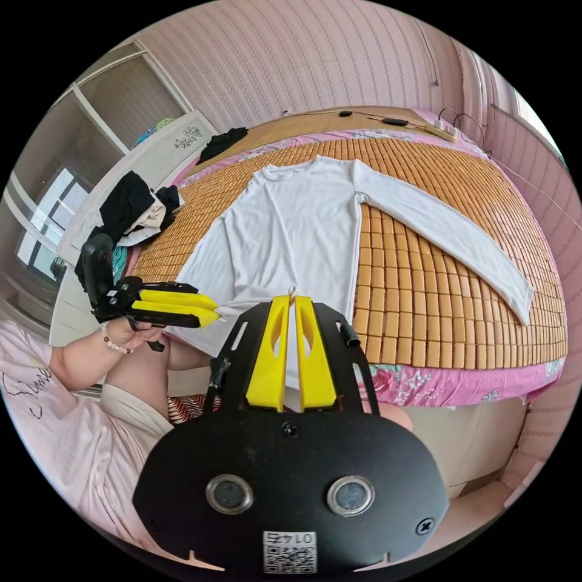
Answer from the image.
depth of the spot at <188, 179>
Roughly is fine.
roughly 99cm

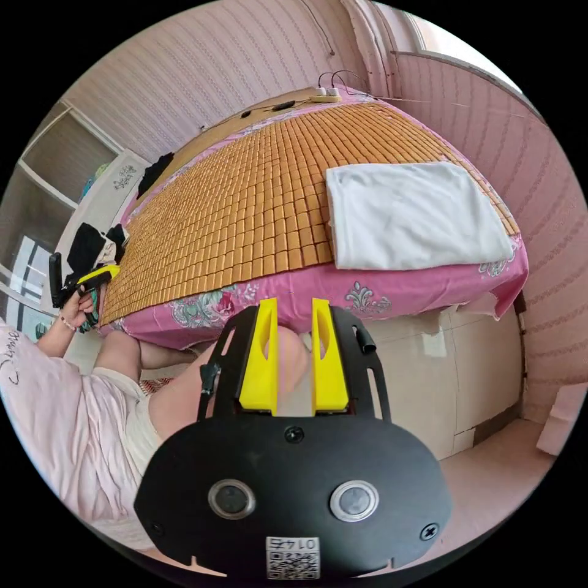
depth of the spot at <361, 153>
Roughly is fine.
roughly 34cm

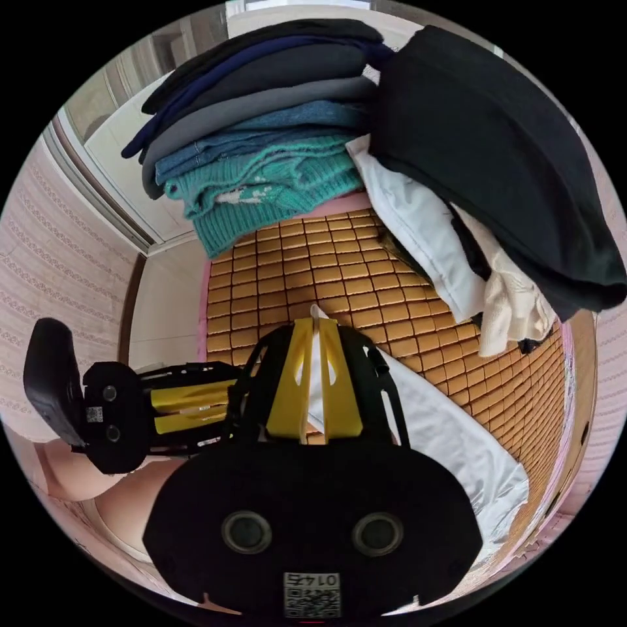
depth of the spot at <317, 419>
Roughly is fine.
roughly 22cm

